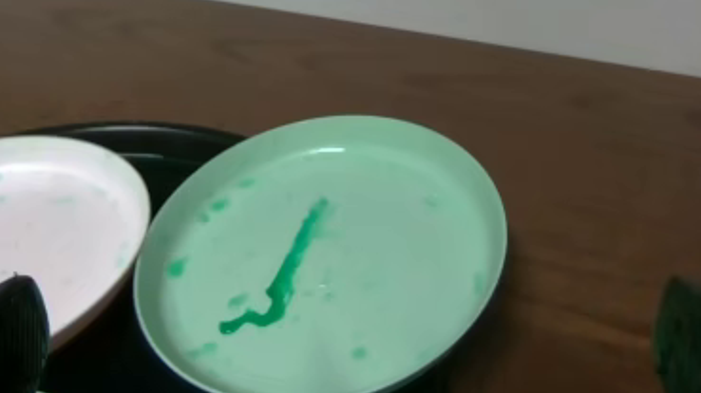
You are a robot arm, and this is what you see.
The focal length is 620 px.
Q: How far to the side of the end effector does the plate at 322,257 lie? I need it in mm.
A: left by 11 mm
Q: Along the line the hand is pointing, how far ahead of the fingertips does the plate at 322,257 lie? I need it in mm.
A: 186 mm
